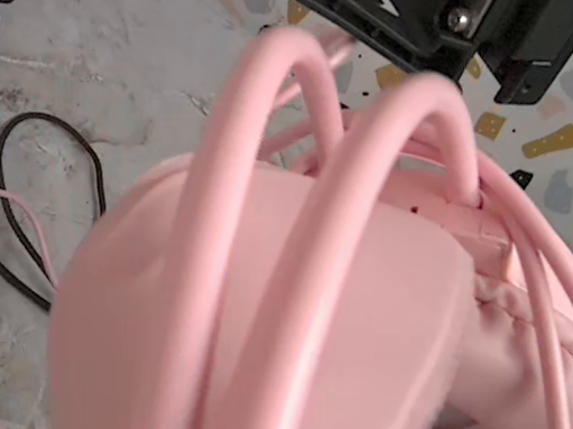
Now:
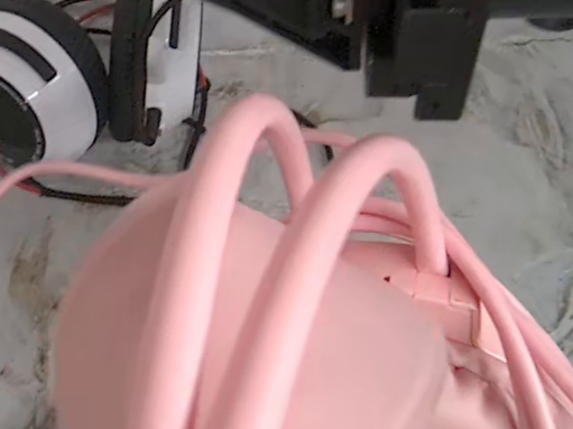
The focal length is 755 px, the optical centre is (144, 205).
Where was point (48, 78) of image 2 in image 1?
out of view
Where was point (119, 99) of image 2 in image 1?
out of view
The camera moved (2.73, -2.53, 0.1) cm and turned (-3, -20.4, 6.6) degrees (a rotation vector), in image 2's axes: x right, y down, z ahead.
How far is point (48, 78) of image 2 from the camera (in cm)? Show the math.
Match in image 1: out of view, so can't triangulate
Estimated depth: about 41.3 cm
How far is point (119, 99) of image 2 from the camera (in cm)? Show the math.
Match in image 1: out of view, so can't triangulate
Estimated depth: about 44.1 cm
